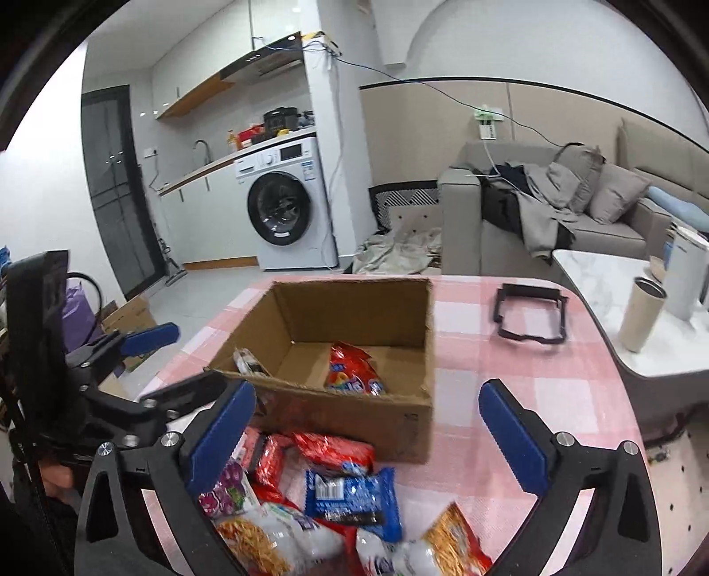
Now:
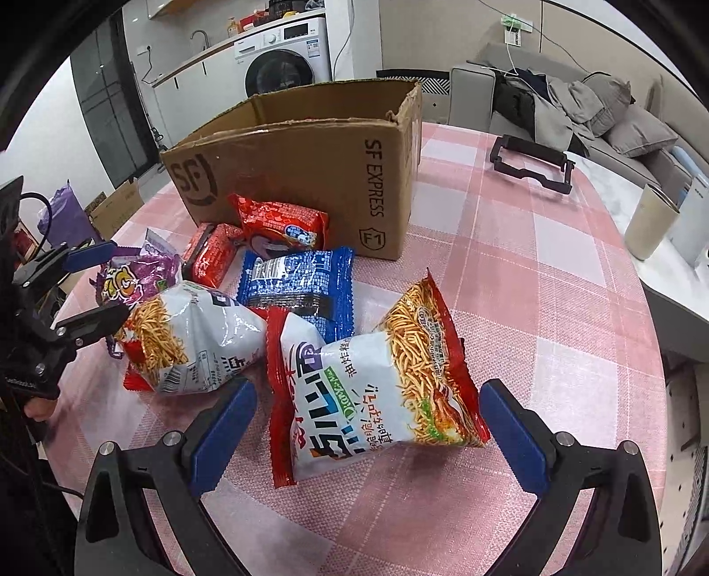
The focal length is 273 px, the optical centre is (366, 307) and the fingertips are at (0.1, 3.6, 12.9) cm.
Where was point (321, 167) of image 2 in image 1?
[368, 424]
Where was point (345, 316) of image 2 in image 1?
[394, 520]
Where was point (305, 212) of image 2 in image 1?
[354, 448]
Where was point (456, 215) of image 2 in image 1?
[469, 402]
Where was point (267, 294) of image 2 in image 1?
[334, 511]
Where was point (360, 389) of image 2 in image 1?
out of view
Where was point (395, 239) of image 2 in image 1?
[425, 453]
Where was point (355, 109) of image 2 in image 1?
[376, 314]
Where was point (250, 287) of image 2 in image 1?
[318, 504]
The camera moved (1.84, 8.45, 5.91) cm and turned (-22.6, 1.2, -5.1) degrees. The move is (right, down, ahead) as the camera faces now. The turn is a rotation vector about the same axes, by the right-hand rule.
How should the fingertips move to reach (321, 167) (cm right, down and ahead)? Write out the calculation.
Same point in image 1: (368, 424)
Lens distortion: too large to triangulate
Estimated depth ≈ 13.9 cm
Right of the camera ≈ -2.6 cm
Down from the camera ≈ -7.9 cm
From the fingertips = (right, down, depth) − fingertips = (-2.6, -7.9, 13.9) − (0.1, 3.6, 12.9) = (-2.7, -11.5, 1.0) cm
Would the fingertips close on that exact spot? no
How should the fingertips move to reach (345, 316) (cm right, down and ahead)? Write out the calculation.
Same point in image 1: (394, 520)
Lens distortion: too large to triangulate
Estimated depth ≈ 15.3 cm
Right of the camera = (x − centre x) × depth / focal length = (345 − 366) × 15.3 / 273 = -1.2 cm
Down from the camera = (y − centre y) × depth / focal length = (316 − 307) × 15.3 / 273 = 0.5 cm
From the fingertips = (right, down, depth) − fingertips = (-1.2, 0.5, 15.3) − (0.1, 3.6, 12.9) = (-1.3, -3.1, 2.4) cm
Would the fingertips close on that exact spot? no
